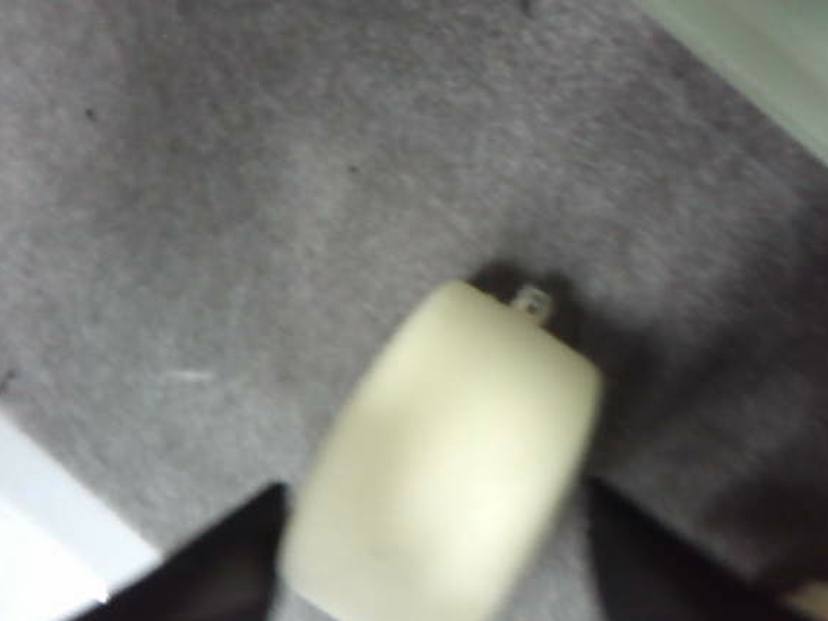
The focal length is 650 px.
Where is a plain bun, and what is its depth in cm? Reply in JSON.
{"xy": [445, 472], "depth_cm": 9.2}
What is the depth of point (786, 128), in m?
0.104
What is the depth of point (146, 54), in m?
0.127
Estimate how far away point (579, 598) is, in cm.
12.9
